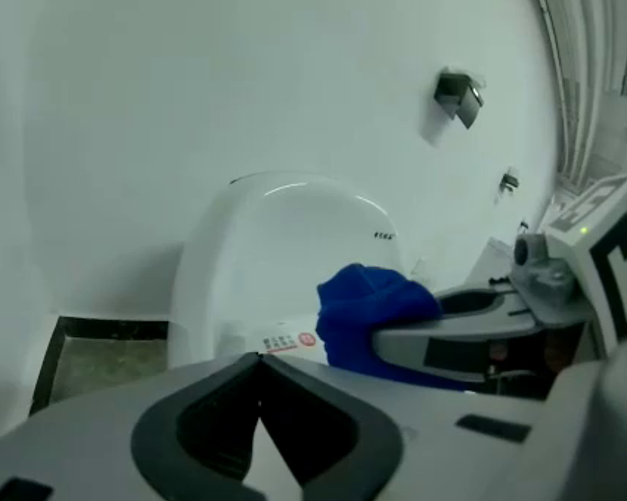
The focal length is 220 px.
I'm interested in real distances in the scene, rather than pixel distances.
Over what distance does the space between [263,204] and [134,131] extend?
1.142 feet

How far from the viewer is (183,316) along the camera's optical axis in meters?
0.208

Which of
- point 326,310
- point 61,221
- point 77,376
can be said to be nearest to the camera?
point 326,310

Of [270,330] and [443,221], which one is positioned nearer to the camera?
[270,330]

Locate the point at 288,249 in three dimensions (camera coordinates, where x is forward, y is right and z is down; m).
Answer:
(0.280, -0.031, -0.001)

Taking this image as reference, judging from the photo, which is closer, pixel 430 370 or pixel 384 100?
pixel 430 370

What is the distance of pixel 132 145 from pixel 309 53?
439 mm

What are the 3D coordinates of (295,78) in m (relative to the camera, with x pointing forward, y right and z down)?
(0.430, -0.021, -0.387)

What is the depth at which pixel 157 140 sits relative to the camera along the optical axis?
0.346 metres

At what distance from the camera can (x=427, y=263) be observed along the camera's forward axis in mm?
1249

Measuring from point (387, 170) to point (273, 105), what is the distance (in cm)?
43.1

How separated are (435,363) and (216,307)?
0.180m

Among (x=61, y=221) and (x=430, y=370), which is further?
(x=61, y=221)

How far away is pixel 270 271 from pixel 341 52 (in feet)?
1.813

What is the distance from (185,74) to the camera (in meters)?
0.311

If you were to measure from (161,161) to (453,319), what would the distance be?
1.701 feet

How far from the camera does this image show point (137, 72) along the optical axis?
260mm

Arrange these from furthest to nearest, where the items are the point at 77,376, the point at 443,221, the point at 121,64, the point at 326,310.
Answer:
1. the point at 443,221
2. the point at 77,376
3. the point at 121,64
4. the point at 326,310

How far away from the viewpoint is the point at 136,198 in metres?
0.376

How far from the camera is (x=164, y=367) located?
0.518m

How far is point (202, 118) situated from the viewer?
0.375 m

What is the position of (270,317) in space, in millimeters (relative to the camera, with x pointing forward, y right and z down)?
(274, -52, 86)

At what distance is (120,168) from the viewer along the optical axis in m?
0.328
